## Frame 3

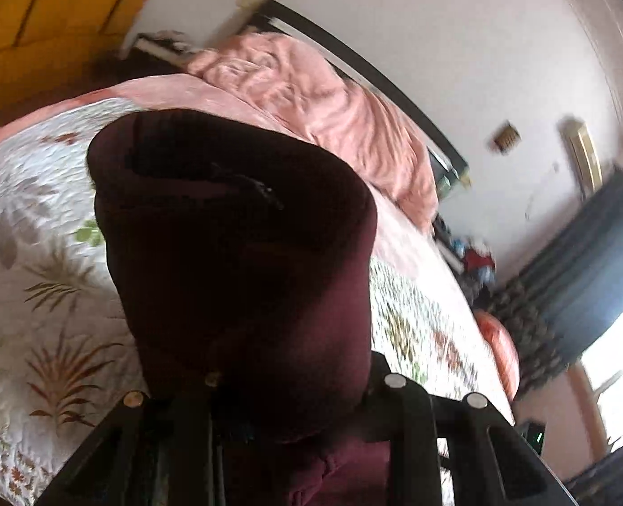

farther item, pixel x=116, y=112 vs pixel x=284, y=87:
pixel x=284, y=87
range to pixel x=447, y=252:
203.7 cm
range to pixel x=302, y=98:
108.2 cm
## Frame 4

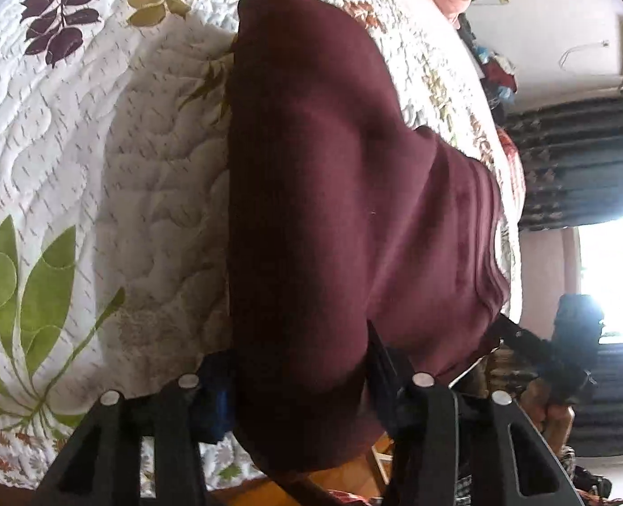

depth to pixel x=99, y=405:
5.4 cm
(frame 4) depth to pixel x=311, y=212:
9.2 cm
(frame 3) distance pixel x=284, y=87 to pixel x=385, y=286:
94.6 cm
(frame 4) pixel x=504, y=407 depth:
5.7 cm
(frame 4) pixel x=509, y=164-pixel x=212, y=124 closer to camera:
pixel x=212, y=124
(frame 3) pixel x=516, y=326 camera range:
228.6 cm
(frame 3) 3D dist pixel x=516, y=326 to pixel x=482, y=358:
209.0 cm
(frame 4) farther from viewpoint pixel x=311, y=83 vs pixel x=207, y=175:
pixel x=207, y=175
